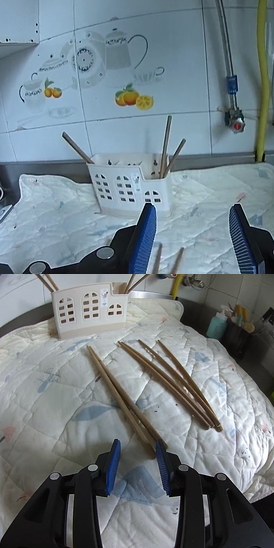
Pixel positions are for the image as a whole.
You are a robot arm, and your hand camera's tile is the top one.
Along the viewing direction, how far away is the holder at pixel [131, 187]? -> 0.515 meters
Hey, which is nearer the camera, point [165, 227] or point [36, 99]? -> point [165, 227]
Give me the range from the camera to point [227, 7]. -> 0.445 meters
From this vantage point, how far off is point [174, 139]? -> 0.577 meters
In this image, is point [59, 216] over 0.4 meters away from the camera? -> yes
